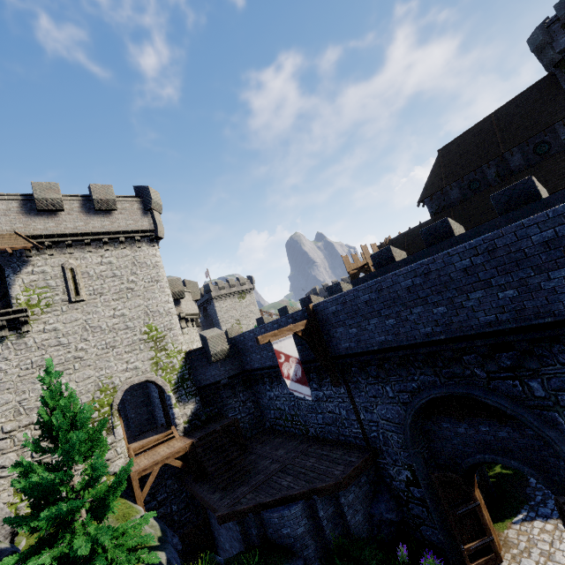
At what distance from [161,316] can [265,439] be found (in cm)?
1079

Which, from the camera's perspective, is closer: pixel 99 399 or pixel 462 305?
pixel 462 305

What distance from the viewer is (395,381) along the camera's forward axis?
1138 cm

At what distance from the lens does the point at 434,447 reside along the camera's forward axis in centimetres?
1159

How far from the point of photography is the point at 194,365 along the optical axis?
65.4ft

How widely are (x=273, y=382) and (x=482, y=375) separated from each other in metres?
12.4

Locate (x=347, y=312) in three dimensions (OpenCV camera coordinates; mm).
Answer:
(2783, 1269, 12117)

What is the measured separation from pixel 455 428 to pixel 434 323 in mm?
4780

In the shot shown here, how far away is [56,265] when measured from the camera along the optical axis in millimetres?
17422

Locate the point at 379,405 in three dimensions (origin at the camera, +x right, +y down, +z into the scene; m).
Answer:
(4.19, 5.33, 12.23)

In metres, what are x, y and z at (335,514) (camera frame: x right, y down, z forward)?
(2.13, 9.38, 11.44)

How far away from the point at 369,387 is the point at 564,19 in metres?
35.3

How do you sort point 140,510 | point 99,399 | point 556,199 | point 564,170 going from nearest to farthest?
point 556,199 → point 140,510 → point 99,399 → point 564,170

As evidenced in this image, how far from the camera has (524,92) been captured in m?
29.2

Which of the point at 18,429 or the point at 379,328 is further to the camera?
the point at 18,429

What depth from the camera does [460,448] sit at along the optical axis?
35.4 feet

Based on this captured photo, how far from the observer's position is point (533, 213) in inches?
381

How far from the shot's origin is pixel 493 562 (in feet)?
33.1

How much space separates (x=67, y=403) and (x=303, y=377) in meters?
8.51

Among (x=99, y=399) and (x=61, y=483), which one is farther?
(x=99, y=399)

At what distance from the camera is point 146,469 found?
571 inches

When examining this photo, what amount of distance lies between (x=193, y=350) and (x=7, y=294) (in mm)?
11052

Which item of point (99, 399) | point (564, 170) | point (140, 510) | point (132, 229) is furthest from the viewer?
point (564, 170)
